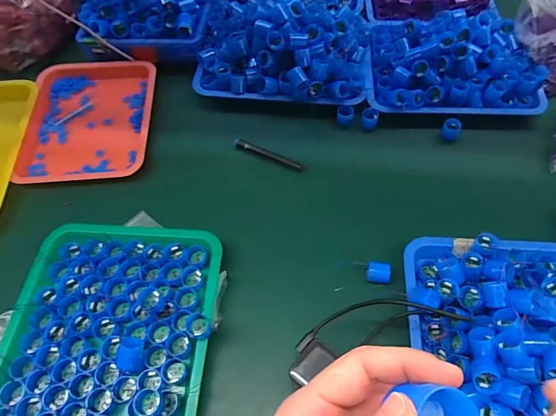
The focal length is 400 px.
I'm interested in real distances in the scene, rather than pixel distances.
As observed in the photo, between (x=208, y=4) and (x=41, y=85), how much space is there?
1.171 feet

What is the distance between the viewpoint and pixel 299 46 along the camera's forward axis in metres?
0.714

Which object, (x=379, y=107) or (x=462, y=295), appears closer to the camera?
(x=462, y=295)

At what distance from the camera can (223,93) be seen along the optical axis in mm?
768

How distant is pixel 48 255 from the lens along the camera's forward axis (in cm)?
59.7

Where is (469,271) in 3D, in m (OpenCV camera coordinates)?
(0.258, 0.086, 0.530)

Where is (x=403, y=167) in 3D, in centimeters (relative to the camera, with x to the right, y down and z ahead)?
(23.4, -7.4, 73.9)

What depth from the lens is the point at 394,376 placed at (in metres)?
0.175

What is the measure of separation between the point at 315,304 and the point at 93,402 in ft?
1.294

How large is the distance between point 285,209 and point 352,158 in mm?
157

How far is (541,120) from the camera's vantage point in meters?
0.689

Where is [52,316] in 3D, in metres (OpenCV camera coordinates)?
(-0.300, 0.145, 0.558)

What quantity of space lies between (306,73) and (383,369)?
625 millimetres

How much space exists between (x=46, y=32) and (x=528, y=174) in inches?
37.72

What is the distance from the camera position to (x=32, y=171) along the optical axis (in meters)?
0.716

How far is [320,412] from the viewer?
17.3cm

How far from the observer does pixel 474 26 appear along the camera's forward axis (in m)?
0.714

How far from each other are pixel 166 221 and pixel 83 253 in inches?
6.12

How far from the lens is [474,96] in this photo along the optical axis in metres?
0.710

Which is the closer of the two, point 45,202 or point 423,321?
point 423,321

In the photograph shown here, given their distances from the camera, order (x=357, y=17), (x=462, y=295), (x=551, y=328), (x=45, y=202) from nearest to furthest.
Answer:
(x=551, y=328) → (x=462, y=295) → (x=45, y=202) → (x=357, y=17)

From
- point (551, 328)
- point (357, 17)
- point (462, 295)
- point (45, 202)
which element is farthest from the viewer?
point (357, 17)

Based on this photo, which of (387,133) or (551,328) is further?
(387,133)
